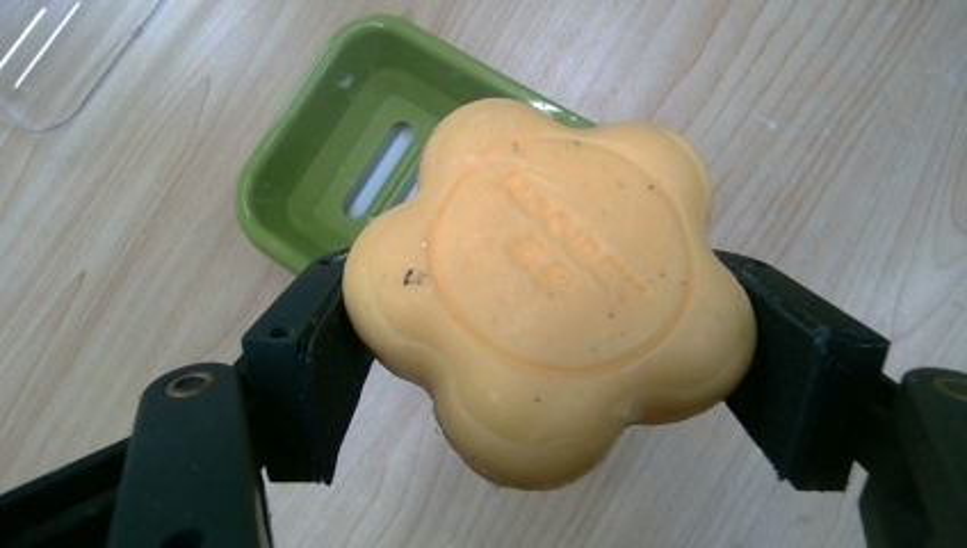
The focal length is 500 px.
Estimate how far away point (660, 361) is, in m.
0.061
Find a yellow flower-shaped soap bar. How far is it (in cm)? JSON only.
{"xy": [546, 297], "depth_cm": 6.1}
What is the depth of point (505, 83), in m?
0.161
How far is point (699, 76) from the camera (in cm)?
19.2
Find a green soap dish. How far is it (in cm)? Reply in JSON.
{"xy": [334, 163], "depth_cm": 18.4}
